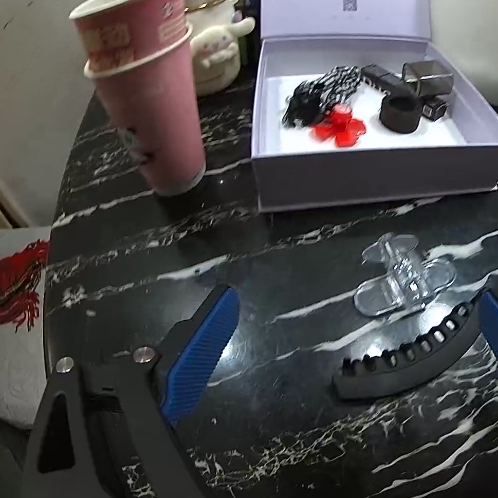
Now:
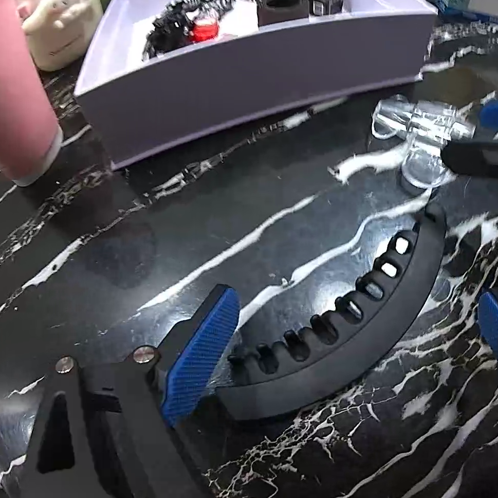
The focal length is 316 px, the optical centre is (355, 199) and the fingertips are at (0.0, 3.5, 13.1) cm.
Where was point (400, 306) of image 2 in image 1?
[453, 348]
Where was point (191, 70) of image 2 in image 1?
[339, 163]
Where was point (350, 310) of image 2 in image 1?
[423, 345]
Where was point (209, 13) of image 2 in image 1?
[342, 97]
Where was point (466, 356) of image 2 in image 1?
[486, 389]
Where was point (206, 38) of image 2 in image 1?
[341, 122]
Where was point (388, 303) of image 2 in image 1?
[447, 345]
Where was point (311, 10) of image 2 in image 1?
[422, 111]
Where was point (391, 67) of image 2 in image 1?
[476, 180]
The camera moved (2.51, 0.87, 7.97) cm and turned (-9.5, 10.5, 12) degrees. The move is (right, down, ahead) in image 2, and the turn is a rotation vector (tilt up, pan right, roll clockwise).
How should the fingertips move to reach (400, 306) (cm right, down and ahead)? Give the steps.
In image 1: (453, 348)
Lens distortion: too large to triangulate
Depth ≈ 11.8 cm
Right of the camera ≈ 1.7 cm
Down from the camera ≈ 4.2 cm
From the fingertips = (right, down, depth) − fingertips = (1.7, 4.2, 11.8) − (0.0, 3.5, 13.1) = (1.7, 0.7, -1.3) cm
Between the fingers? yes
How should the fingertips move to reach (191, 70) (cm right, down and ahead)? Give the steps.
In image 1: (339, 163)
Lens distortion: too large to triangulate
Depth ≈ 13.4 cm
Right of the camera ≈ -8.3 cm
Down from the camera ≈ -6.5 cm
From the fingertips = (right, down, depth) − fingertips = (-8.3, -6.5, 13.4) − (0.0, 3.5, 13.1) = (-8.3, -10.0, 0.3) cm
Between the fingers? no
